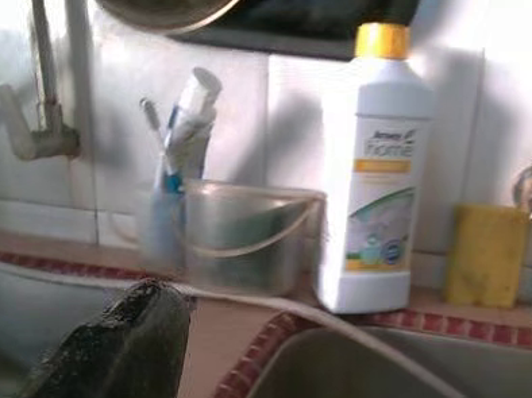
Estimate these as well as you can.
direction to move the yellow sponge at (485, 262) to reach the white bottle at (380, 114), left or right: left
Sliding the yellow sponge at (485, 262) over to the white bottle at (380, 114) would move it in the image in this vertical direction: up.
